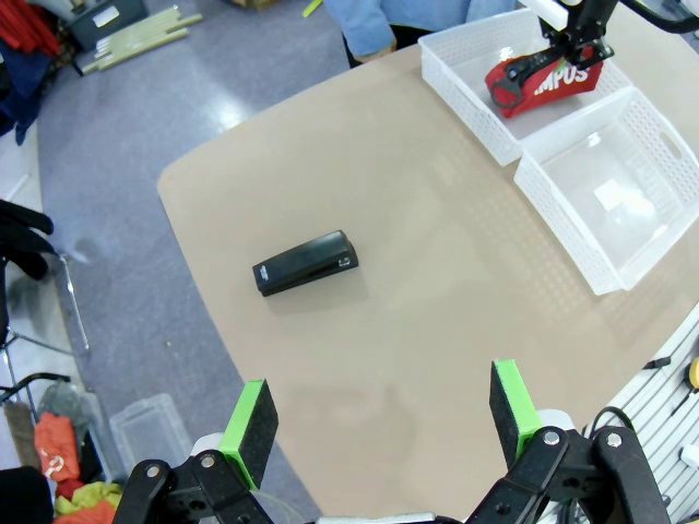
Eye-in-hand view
Between the point at (291,448) and the point at (215,46), what's the distance in millimetres? Just the number.
2135
How far is the pouch at (546,82) from where the picture was taken in millimetres? Just the number.
472
Give me the range from the camera to the stapler at (307,263). Use millimetres. Just the number.
430
What distance is the point at (92,298) from the camera at in millimetres? Just the number.
1441
